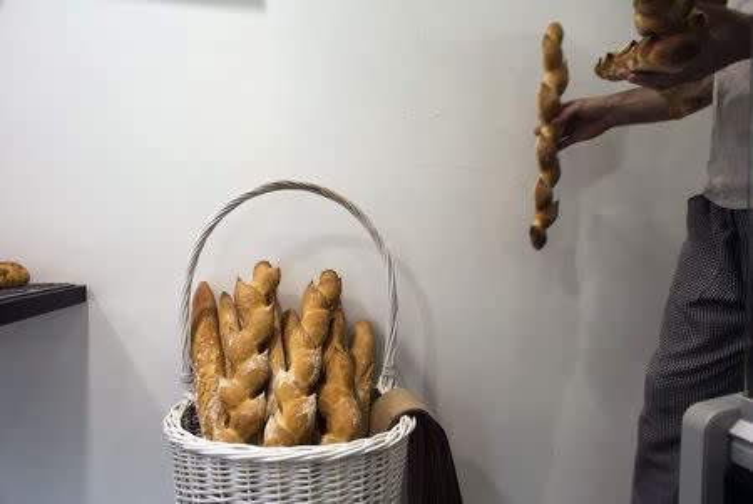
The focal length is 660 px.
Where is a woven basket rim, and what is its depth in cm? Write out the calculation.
Position in the image: (280, 452)
Endpoints: (169, 439), (407, 436)
Apparent span = sqrt((407 - 169)**2 + (439 - 436)**2) = 238 px
True span ~ 43.3 cm
Distance from the camera = focal length * true span / apparent span = 660 * 43.3 / 238 = 120.1 cm
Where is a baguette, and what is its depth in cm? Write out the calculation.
Position in the image: (248, 354)
Endpoints: (238, 441), (258, 263)
Apparent span = sqrt((258 - 238)**2 + (441 - 263)**2) = 179 px
True span ~ 35.7 cm
Distance from the camera = focal length * true span / apparent span = 660 * 35.7 / 179 = 131.6 cm
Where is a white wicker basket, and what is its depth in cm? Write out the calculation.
Position in the image: (291, 462)
Endpoints: (285, 499), (298, 185)
Apparent span = sqrt((298 - 285)**2 + (499 - 185)**2) = 314 px
True span ~ 56.9 cm
Distance from the camera = focal length * true span / apparent span = 660 * 56.9 / 314 = 119.6 cm
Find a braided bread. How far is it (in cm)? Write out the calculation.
Position in the image: (549, 134)
Endpoints: (541, 248), (556, 24)
Apparent span = sqrt((556 - 541)**2 + (248 - 24)**2) = 225 px
True span ~ 50.0 cm
Distance from the camera = focal length * true span / apparent span = 660 * 50.0 / 225 = 146.7 cm
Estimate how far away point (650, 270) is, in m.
1.75
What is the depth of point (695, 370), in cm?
131.3
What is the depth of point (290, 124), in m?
1.60
